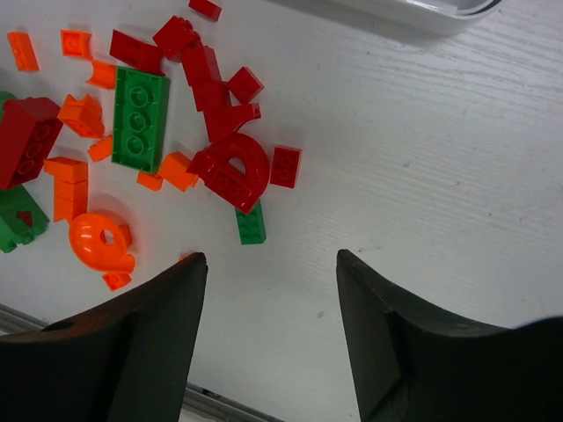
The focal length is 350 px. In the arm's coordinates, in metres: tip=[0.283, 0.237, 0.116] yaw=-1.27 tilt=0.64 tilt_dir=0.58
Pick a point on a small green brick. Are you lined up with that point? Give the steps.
Small green brick: at (251, 224)
Where the gripper would land if it went straight down: (303, 208)
Gap right in the image ≈ -0.035 m
Gap up in the image ≈ -0.011 m
Image right, in the arm's axes = (cos(yaw), sin(yaw)) = (cos(-1.27), sin(-1.27)) = (0.296, -0.955)
Image up, in the arm's axes = (-sin(yaw), cos(yaw)) = (0.955, 0.296)
Move = gap right × image right + gap up × image up = -0.035 × (0.296, -0.955) + (-0.011) × (0.955, 0.296) = (-0.021, 0.030) m
Target = tip + move = (0.283, 0.237) + (-0.021, 0.030) = (0.262, 0.267) m
Length of the move = √((-0.021)² + 0.030²) = 0.037 m
Lined up (within 0.02 m)? 0.037 ≥ 0.02, so no
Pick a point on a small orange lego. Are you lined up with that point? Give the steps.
Small orange lego: at (75, 41)
Where the gripper would land if it went straight down: (303, 208)
Gap right in the image ≈ -0.146 m
Gap up in the image ≈ 0.109 m
Image right, in the arm's axes = (cos(yaw), sin(yaw)) = (cos(-1.27), sin(-1.27)) = (0.296, -0.955)
Image up, in the arm's axes = (-sin(yaw), cos(yaw)) = (0.955, 0.296)
Move = gap right × image right + gap up × image up = -0.146 × (0.296, -0.955) + 0.109 × (0.955, 0.296) = (0.061, 0.172) m
Target = tip + move = (0.283, 0.237) + (0.061, 0.172) = (0.344, 0.409) m
Length of the move = √(0.061² + 0.172²) = 0.182 m
Lined up (within 0.02 m)? 0.182 ≥ 0.02, so no
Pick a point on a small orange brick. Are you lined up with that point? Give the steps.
Small orange brick: at (149, 180)
Where the gripper would land if it went straight down: (303, 208)
Gap right in the image ≈ -0.107 m
Gap up in the image ≈ 0.019 m
Image right, in the arm's axes = (cos(yaw), sin(yaw)) = (cos(-1.27), sin(-1.27)) = (0.296, -0.955)
Image up, in the arm's axes = (-sin(yaw), cos(yaw)) = (0.955, 0.296)
Move = gap right × image right + gap up × image up = -0.107 × (0.296, -0.955) + 0.019 × (0.955, 0.296) = (-0.014, 0.108) m
Target = tip + move = (0.283, 0.237) + (-0.014, 0.108) = (0.269, 0.345) m
Length of the move = √((-0.014)² + 0.108²) = 0.109 m
Lined up (within 0.02 m)? 0.109 ≥ 0.02, so no
